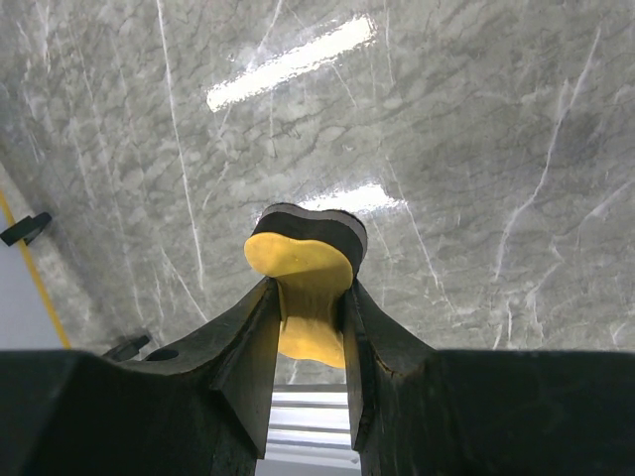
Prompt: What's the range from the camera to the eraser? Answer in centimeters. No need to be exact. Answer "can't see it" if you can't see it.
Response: approximately 12 cm

